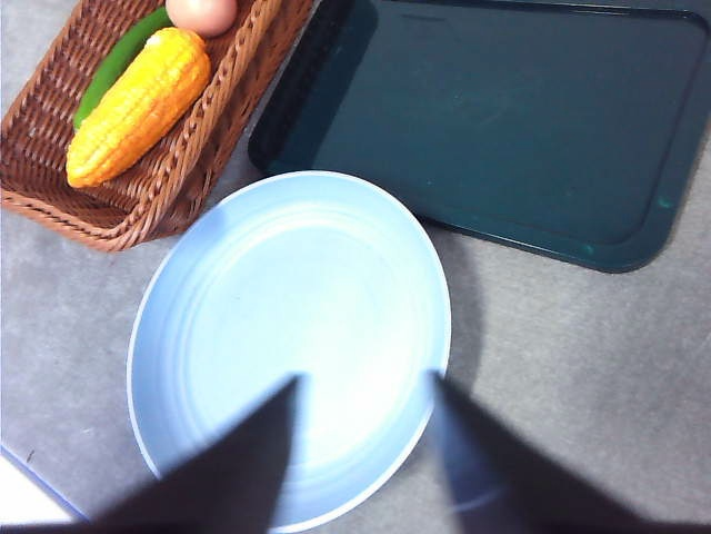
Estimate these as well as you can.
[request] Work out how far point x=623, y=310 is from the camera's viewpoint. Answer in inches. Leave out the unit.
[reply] 9.5
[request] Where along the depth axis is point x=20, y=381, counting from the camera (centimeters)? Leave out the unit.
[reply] 36.7
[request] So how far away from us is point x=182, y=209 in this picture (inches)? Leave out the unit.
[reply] 12.8
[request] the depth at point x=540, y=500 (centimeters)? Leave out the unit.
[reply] 6.9
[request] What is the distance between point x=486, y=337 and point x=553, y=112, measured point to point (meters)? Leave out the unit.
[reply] 0.136
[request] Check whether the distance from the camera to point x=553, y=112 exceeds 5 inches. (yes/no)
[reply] yes
